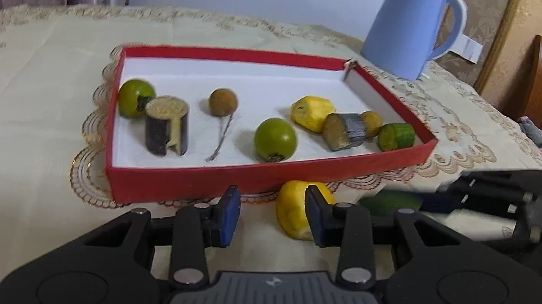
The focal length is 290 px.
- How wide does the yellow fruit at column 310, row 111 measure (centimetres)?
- 3.2 cm
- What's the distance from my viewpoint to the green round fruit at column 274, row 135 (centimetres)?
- 21.8 cm
